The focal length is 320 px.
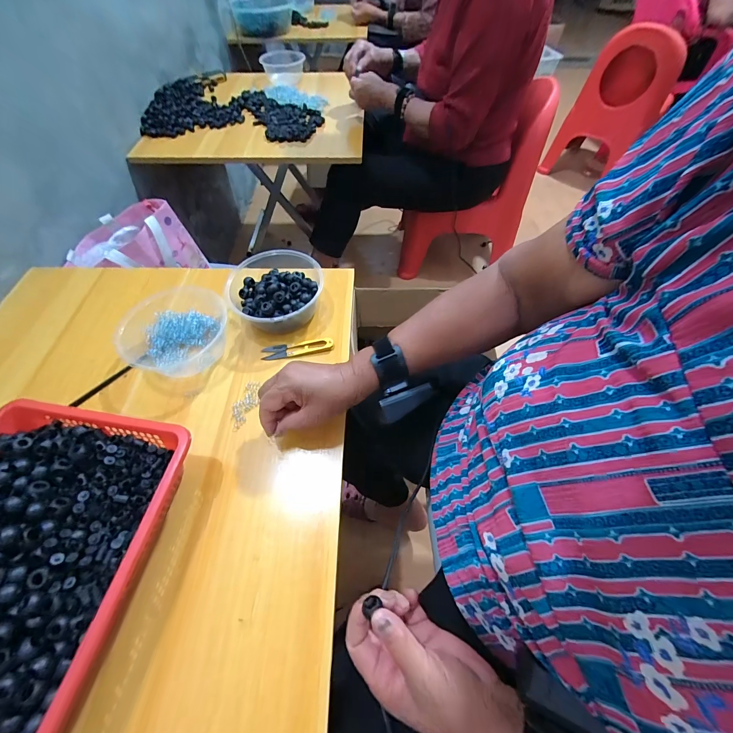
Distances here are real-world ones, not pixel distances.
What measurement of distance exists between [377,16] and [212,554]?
1982mm

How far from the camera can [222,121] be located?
86.5 cm

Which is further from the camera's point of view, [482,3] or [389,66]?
[389,66]

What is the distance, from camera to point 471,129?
2.721 ft

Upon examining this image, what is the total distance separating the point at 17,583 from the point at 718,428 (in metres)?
0.495

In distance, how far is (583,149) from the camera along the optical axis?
1.803 m

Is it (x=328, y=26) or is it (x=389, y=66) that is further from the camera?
(x=328, y=26)

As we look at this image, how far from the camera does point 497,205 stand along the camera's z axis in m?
1.045

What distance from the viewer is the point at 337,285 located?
52.8 cm

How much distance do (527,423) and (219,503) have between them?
337 millimetres

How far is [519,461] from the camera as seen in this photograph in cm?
22.5

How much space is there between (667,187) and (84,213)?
0.938 meters

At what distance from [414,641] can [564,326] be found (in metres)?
0.273

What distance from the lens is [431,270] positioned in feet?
4.013

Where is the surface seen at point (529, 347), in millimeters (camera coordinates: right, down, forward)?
(128, -15, 248)

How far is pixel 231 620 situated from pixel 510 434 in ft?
1.029

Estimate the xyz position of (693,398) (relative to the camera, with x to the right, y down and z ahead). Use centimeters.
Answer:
(15.3, 1.5, 14.8)

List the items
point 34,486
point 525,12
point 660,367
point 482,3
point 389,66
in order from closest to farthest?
1. point 660,367
2. point 34,486
3. point 482,3
4. point 525,12
5. point 389,66

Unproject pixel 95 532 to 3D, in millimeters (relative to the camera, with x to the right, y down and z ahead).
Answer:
(-267, 163, 312)

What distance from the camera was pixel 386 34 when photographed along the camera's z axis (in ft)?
4.662

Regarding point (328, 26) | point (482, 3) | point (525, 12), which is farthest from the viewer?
point (328, 26)

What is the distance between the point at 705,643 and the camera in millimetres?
138

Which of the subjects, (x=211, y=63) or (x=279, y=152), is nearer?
(x=279, y=152)
